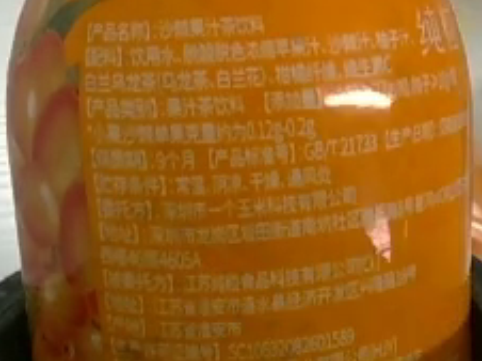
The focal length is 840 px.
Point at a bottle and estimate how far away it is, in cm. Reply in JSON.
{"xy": [242, 148], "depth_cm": 8.5}
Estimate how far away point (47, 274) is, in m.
0.095
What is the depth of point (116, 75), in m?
0.085
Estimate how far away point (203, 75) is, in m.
0.085
